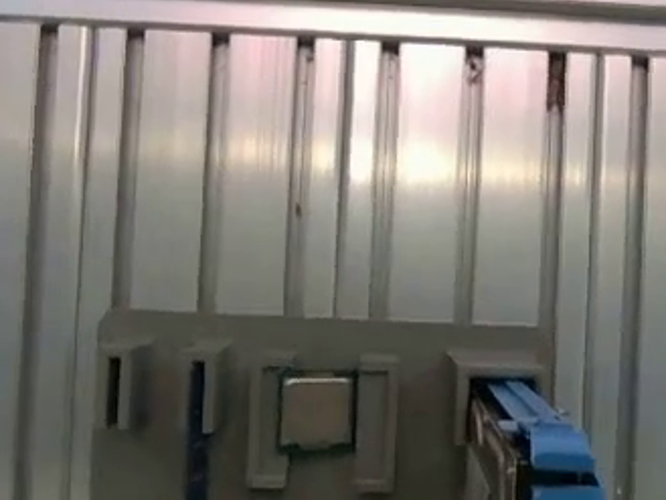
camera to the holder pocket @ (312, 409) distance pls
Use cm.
36.0 centimetres

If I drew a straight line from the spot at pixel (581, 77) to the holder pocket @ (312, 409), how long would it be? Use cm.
19.9 centimetres

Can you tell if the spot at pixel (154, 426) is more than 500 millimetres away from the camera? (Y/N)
N

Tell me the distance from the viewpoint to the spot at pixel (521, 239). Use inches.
14.7 inches

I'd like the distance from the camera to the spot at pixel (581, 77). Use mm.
372 millimetres

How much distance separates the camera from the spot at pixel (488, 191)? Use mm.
375 millimetres

